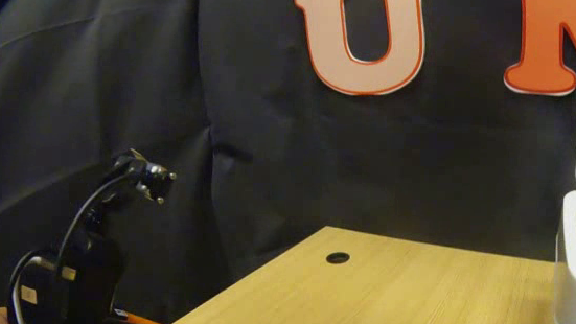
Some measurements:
Where along the depth axis is the spot at [367, 255], counting from the camera? Answer in mm. Return JSON. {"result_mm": 632}
Where along the depth axis is the spot at [204, 250], counting from the camera? Answer in mm. Return JSON. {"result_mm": 842}
Where along the depth axis is the spot at [303, 251], counting from the camera? Answer in mm. Return JSON. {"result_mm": 701}
Where along the depth axis is the spot at [433, 171], counting from the camera? Answer in mm. Return JSON. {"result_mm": 574}
Where along the depth axis is the spot at [314, 146], counting from the camera? Answer in mm. Return JSON. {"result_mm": 770}
Where along the depth axis is the spot at [213, 97], counting from the camera? Answer in mm. Return JSON. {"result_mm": 837}
what depth is the spot at [471, 63] at
Answer in mm. Return JSON. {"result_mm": 459}
What is the distance between the spot at [314, 146] and the spot at [303, 251], measured point to point? Answer in mm. Return JSON. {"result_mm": 265}
